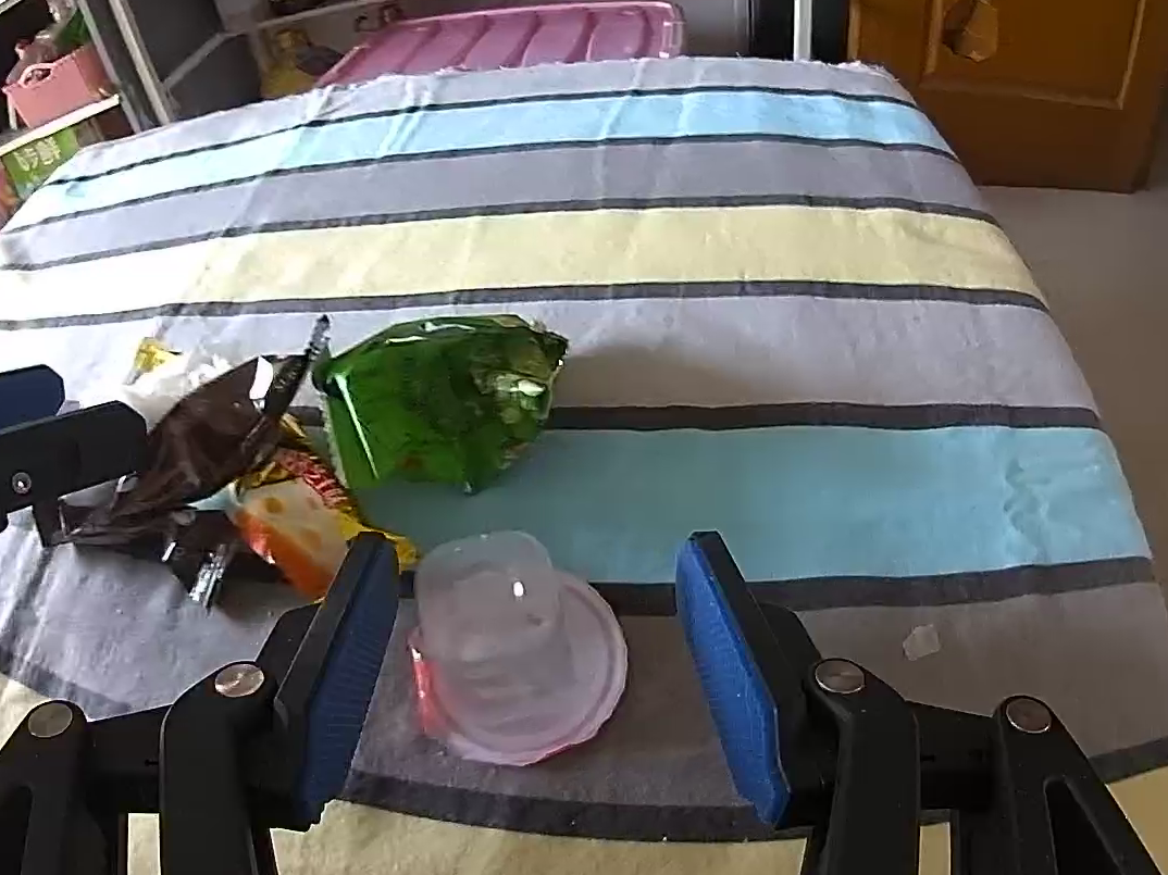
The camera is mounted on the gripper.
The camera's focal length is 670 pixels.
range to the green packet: 6.2 inches
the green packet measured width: 2.1 inches
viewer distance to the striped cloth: 7.1 inches
